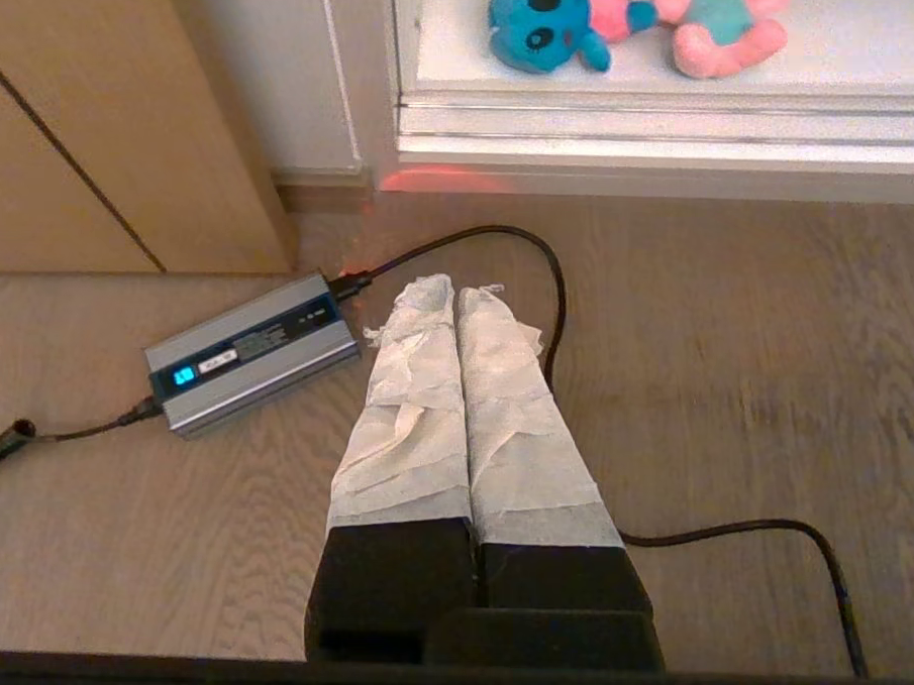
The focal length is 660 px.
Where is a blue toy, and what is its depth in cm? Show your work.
Pixel: (561, 12)
Edges: (489, 18), (655, 12)
Size in pixels = √((655 - 489)² + (18 - 12)²) = 166 px
True size ≈ 19.8 cm
Depth = focal length · true size / size in pixels = 660 · 19.8 / 166 = 78.7 cm
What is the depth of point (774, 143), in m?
0.780
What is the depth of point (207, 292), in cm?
84.0
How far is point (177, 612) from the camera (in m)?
0.703
